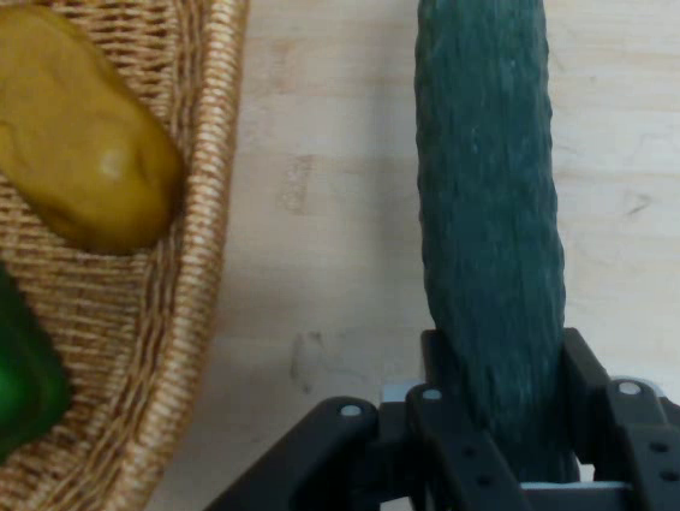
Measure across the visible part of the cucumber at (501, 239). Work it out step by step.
True span ≈ 3.4 cm
Endpoints: (422, 245), (559, 236)
Span in the image = √((559 - 422)² + (245 - 236)²) = 137 px
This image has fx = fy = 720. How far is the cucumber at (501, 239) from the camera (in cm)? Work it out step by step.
Depth = focal length × true span / span in the image = 720 × 3.4 / 137 = 17.9 cm
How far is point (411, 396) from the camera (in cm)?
14.7
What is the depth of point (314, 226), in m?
0.274
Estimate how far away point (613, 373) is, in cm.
25.4
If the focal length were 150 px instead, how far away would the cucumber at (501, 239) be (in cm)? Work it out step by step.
Depth = focal length × true span / span in the image = 150 × 3.4 / 137 = 3.7 cm
